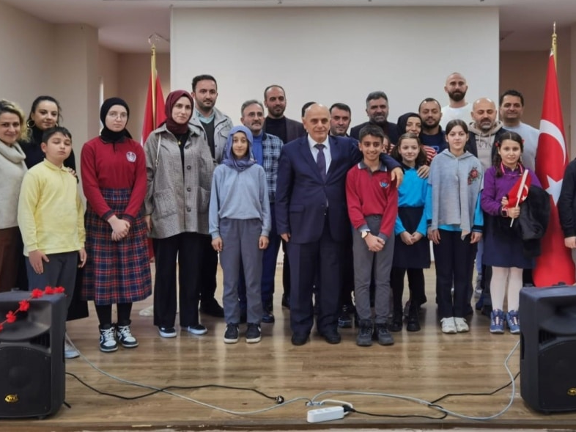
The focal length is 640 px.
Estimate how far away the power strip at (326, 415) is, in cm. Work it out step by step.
Opposite edges: (306, 418), (346, 412)
Real size ≈ 18.8 cm
Apparent size = √((346 - 306)² + (418 - 412)²) = 40 px
Depth = focal length · real size / apparent size = 640 · 18.8 / 40 = 300.8 cm
